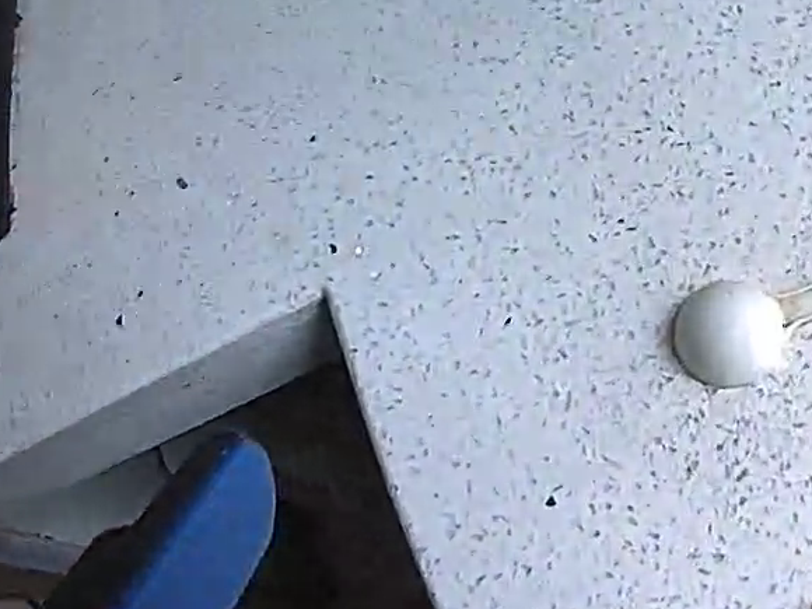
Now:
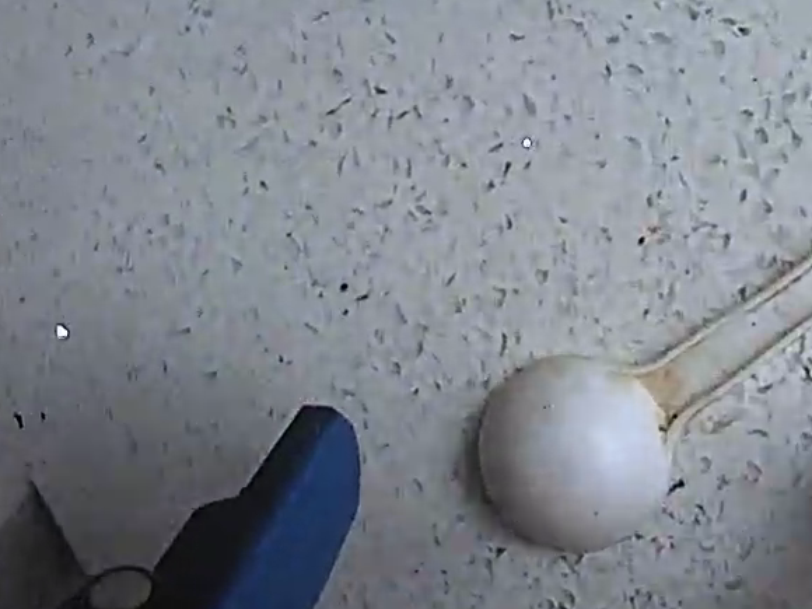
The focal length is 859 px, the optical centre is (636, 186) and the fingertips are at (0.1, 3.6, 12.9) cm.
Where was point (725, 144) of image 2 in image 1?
out of view
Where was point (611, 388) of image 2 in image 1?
[762, 302]
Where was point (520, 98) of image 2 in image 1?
[747, 153]
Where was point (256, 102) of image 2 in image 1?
[591, 114]
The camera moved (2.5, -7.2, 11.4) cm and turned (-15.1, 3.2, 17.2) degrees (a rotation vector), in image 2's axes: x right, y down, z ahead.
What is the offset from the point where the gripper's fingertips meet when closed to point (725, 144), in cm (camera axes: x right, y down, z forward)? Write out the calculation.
Same point in image 1: out of view, so can't triangulate
Estimated depth ≈ 13.6 cm
Right of the camera = (x - centre x) * depth / focal length = (725 - 636) * 13.6 / 859 = 1.4 cm
Down from the camera = (y - centre y) * depth / focal length = (144 - 186) * 13.6 / 859 = -0.7 cm
Offset = (right, down, depth) - fingertips = (1.4, -0.7, 13.6) - (0.1, 3.6, 12.9) = (1.3, -4.3, 0.7) cm
If I closed now, would that point be between the fingertips? no
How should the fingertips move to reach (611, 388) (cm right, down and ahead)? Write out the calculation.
Same point in image 1: (762, 302)
Lens distortion: small
With the camera's turn undone = (762, 302) rotated by (15.1, -3.2, -17.2) degrees = (709, 42)
Disparity in y = 42 - 388 = -346 px
Pixels from centre = 42 - 186 = -144 px
Depth = (focal length * move down - pixels from centre * move ahead) / disparity = (859 * (-7.2) - (-144) * 11.4) / (-346) = (-6184.8 - (-1641.6)) / (-346) = -4543.2 / (-346) = 13.1 cm
Right of the camera = (x - centre x) * depth / focal length = (611 - 636) * 13.1 / 859 = -0.4 cm
Down from the camera = (y - centre y) * depth / focal length = (388 - 186) * 13.1 / 859 = 3.1 cm
Offset = (right, down, depth) - fingertips = (-0.4, 3.1, 13.1) - (0.1, 3.6, 12.9) = (-0.5, -0.5, 0.2) cm
If I closed now, would that point be between the fingertips? yes
